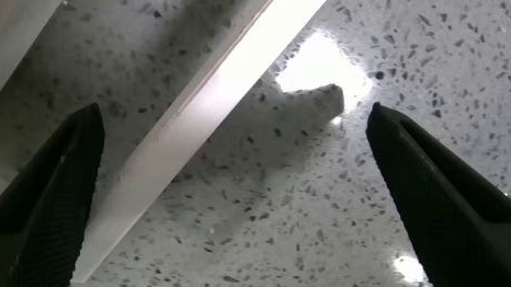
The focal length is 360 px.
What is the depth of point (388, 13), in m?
0.128
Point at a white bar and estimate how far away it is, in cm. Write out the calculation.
Pixel: (238, 64)
Opposite edges: (192, 81), (228, 112)
Size in pixels = √((228 − 192)² + (112 − 81)²) = 48 px
True size ≈ 1.3 cm
Depth = focal length × true size ÷ size in pixels = 360 × 1.3 ÷ 48 = 9.8 cm
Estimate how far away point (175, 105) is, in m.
0.098
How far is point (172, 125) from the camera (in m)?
0.095
